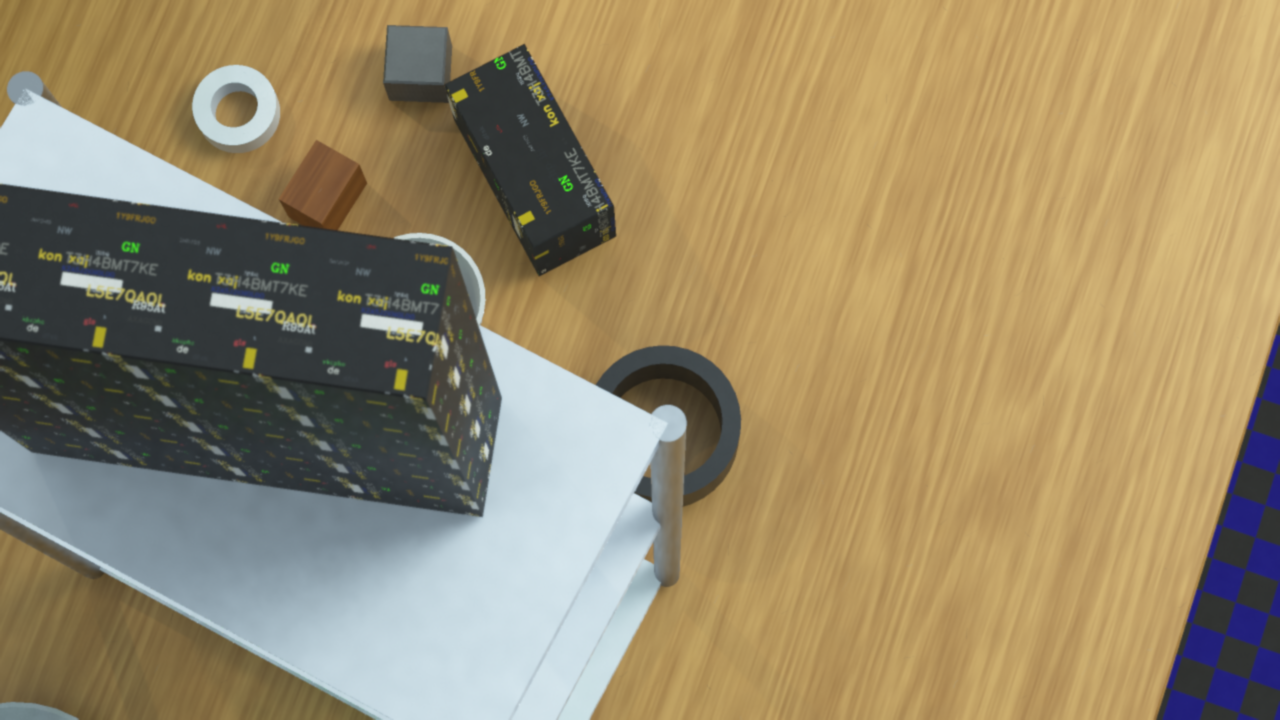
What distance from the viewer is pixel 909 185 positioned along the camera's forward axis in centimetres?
168.5

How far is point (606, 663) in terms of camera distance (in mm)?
1604

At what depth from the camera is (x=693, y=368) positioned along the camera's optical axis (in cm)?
161.1

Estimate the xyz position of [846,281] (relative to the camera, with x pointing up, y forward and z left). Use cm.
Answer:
(5.3, 167.1, -13.9)

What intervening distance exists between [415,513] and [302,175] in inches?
23.08

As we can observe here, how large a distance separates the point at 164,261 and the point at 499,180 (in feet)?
2.503

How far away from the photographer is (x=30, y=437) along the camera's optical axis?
3.491ft

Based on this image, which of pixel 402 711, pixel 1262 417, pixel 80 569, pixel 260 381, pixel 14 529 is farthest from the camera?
pixel 1262 417

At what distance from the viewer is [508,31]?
171.1 centimetres

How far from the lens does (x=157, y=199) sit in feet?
3.723

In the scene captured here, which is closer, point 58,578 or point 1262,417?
point 58,578

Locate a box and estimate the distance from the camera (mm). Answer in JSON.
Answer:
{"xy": [532, 159], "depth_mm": 1610}

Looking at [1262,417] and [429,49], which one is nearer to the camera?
[429,49]

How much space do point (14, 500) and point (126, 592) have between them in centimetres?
53.7

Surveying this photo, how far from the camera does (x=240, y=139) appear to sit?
167.7cm

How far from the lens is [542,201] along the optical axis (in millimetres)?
1604

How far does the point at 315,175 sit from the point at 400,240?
0.805m

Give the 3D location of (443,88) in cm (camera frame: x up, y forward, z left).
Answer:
(18.2, 166.9, 13.2)
